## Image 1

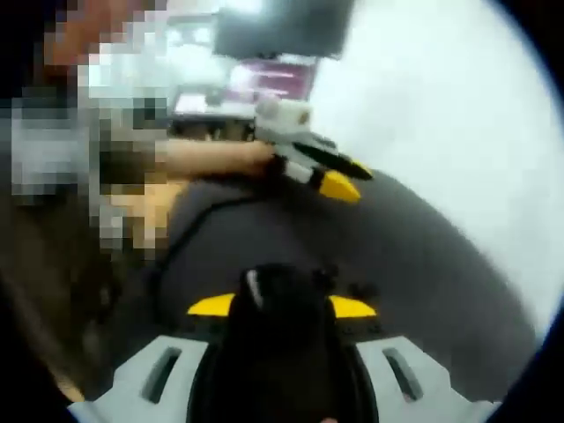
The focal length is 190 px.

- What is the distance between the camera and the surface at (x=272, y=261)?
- 6.6 inches or so.
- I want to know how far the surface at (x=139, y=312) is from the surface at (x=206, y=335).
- It comes to 3.1 inches.
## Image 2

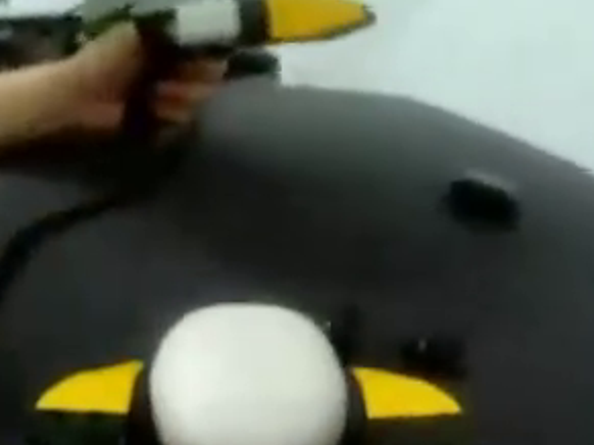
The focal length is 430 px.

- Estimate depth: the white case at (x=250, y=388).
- Roughly 3.4 inches from the viewpoint.
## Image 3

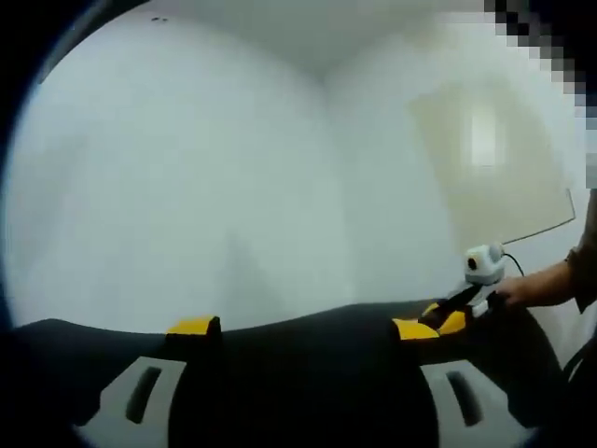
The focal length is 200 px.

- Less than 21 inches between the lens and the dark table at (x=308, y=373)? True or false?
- True.
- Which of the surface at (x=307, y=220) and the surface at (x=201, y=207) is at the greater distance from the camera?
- The surface at (x=307, y=220) lies farther out.
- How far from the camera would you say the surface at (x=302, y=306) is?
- That's 26.9 inches.
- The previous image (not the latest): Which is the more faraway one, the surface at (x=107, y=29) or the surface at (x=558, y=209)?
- The surface at (x=558, y=209), it's more distant.
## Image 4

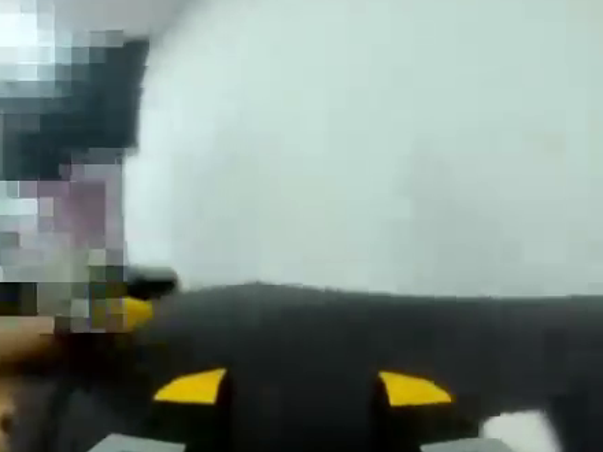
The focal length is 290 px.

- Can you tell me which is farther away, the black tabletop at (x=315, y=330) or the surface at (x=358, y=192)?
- Farther: the surface at (x=358, y=192)
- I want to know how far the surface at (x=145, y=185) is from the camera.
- I'd estimate 65.1 inches.
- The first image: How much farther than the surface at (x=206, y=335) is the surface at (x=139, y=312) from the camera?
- The surface at (x=139, y=312) is 1.1 inches farther back.
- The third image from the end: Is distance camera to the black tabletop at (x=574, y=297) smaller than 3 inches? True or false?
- False.
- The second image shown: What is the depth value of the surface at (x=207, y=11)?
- It's about 8.0 inches away.
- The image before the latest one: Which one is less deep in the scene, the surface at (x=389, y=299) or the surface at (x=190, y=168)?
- Closer: the surface at (x=190, y=168)
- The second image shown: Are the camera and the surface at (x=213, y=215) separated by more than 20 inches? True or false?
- False.
